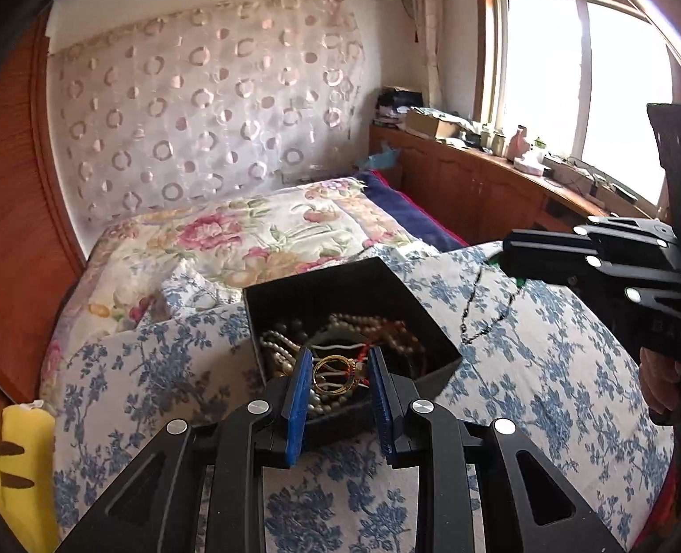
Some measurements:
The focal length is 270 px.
- Give the depth of the bed near (540,384) relative to the camera.
a) 41.1 cm
b) 4.6 cm
c) 9.5 cm
d) 19.8 cm
- d)
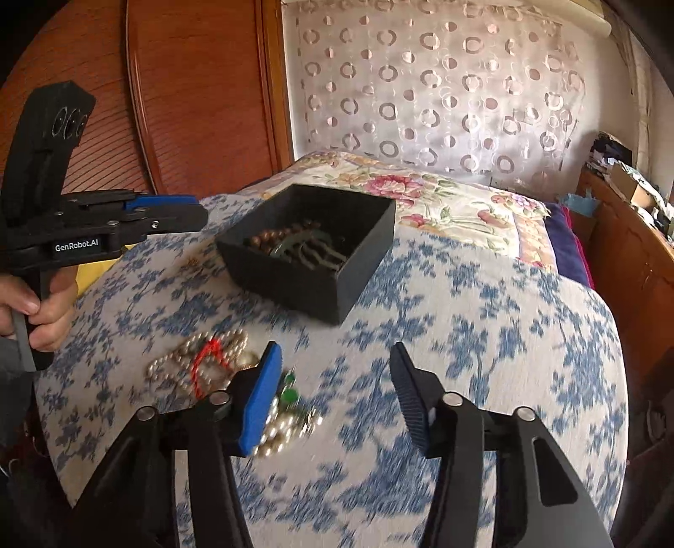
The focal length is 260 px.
- Give the depth of the green bead near (290,394) relative to the camera.
a) 32.5 cm
b) 16.2 cm
- b)
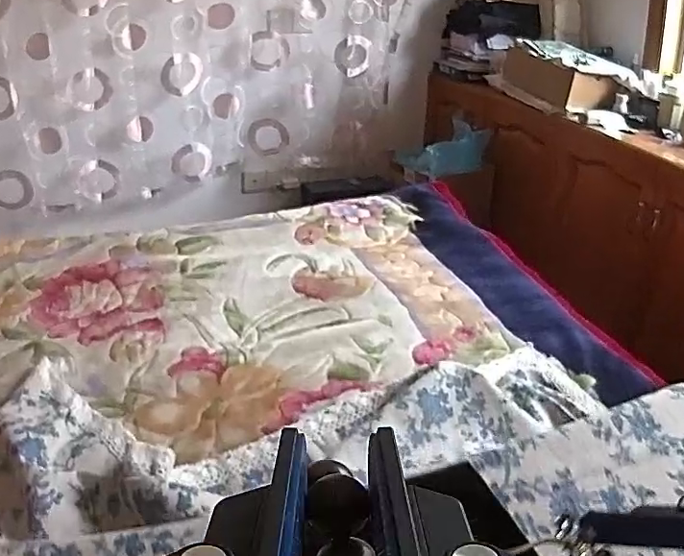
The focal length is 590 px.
- Give the depth of the surface at (425,337) relative to the camera.
a) 55.5 cm
b) 346.3 cm
c) 188.1 cm
d) 102.2 cm
- d)
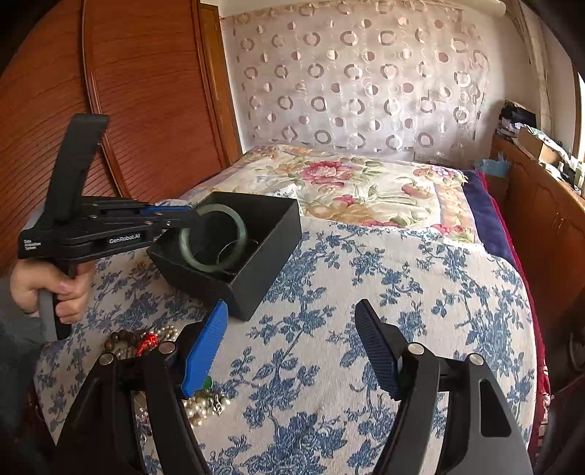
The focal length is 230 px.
- Give the depth of the flowered quilt near (365,182) relative to the camera.
a) 99.0 cm
b) 181.6 cm
c) 333.2 cm
- a)
